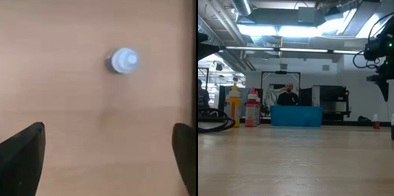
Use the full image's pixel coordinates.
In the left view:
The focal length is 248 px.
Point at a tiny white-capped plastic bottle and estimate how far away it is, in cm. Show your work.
Location: (123, 60)
Edge pixels: (122, 47), (122, 73)
Size in pixels = 73 − 47 = 26 px
Actual size ≈ 1.8 cm
Distance from the camera = focal length × actual size / size in pixels = 248 × 1.8 / 26 = 17.2 cm
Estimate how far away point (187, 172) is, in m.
0.10
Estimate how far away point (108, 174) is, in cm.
21.0
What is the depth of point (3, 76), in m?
0.19
